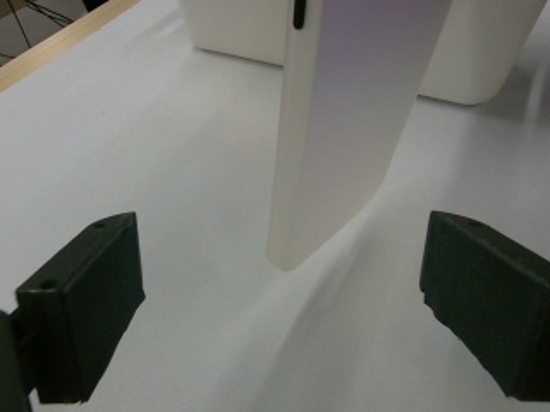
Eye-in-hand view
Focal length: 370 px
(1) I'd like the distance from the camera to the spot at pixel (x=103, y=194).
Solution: around 0.24 meters
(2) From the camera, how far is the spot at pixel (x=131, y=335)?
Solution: around 0.18 meters
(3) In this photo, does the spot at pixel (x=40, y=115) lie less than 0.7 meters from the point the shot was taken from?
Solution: yes
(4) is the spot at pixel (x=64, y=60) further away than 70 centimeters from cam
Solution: no
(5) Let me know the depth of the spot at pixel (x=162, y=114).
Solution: around 0.30 meters
